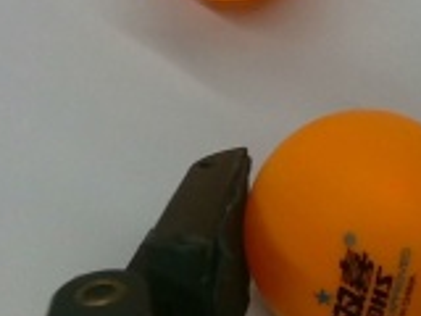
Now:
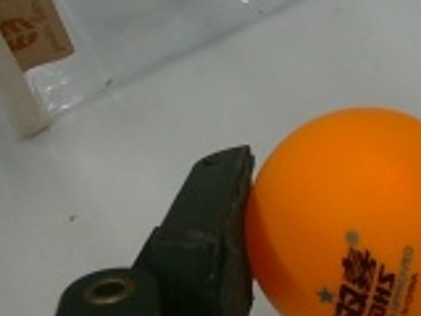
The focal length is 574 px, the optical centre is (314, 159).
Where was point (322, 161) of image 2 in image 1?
moved
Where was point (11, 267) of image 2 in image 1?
out of view
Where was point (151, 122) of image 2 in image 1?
out of view
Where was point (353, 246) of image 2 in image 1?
moved
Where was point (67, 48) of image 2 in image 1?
out of view
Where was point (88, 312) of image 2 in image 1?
on the gripper
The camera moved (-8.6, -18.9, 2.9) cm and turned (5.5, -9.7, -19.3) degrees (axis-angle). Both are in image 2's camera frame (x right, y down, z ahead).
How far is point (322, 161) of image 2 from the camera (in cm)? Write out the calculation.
Match in image 1: it moved, so can't triangulate
Depth ≈ 7.2 cm
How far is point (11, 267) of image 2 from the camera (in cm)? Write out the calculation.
Match in image 1: out of view, so can't triangulate
Depth ≈ 18.2 cm
